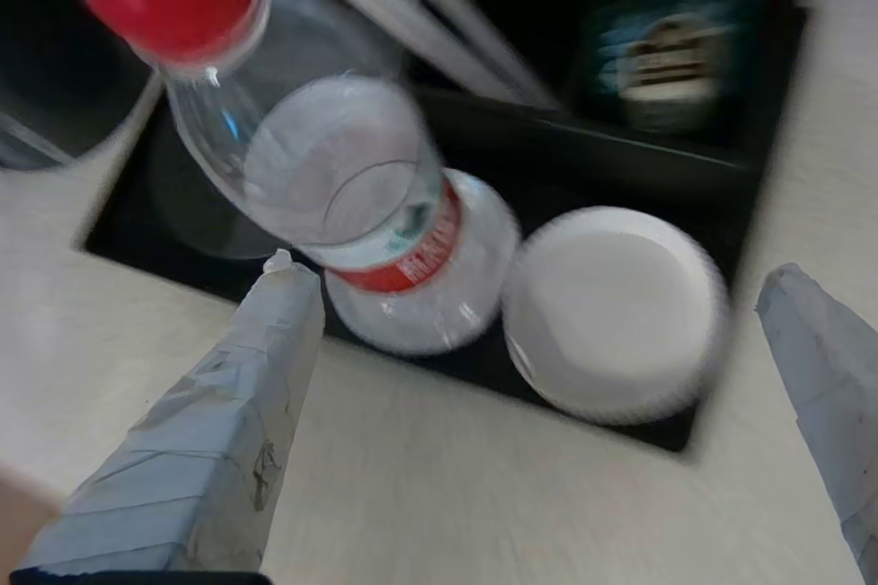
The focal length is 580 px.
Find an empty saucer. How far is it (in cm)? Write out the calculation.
Pixel: (614, 309)
Edges: (581, 418), (649, 215)
Size in the image = sqrt((649 - 581)^2 + (418 - 215)^2) = 214 px
Real size: about 9.3 cm
Distance = focal length * real size / size in the image = 580 * 9.3 / 214 = 25.2 cm
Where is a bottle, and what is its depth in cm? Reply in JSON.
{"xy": [350, 179], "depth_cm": 16.7}
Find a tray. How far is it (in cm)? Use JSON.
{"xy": [486, 373], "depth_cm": 26.2}
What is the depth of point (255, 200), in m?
0.165
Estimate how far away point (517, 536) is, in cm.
24.6
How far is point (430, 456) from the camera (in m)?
0.260
